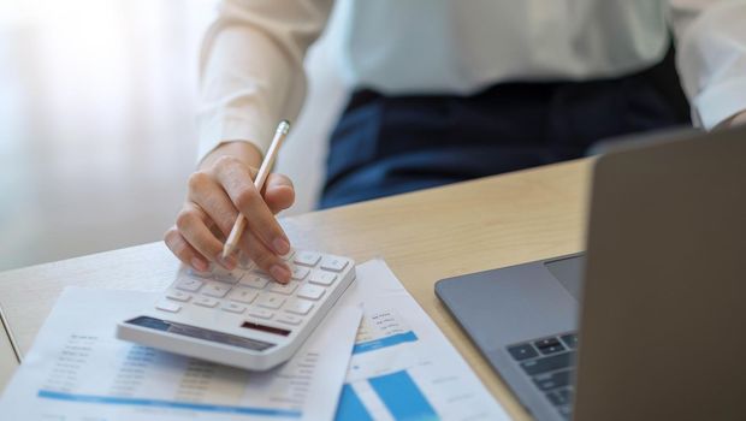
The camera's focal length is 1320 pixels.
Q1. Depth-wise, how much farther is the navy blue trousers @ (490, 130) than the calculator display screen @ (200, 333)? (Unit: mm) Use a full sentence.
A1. With the calculator display screen @ (200, 333) set to zero depth, the navy blue trousers @ (490, 130) sit at 506 mm.

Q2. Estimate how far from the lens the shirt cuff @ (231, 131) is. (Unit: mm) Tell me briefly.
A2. The depth of the shirt cuff @ (231, 131) is 1191 mm.

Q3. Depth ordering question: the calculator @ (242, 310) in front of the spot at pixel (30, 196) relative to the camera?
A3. yes

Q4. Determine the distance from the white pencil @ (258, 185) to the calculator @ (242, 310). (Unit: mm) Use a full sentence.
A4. The distance separating the white pencil @ (258, 185) and the calculator @ (242, 310) is roughly 134 mm.

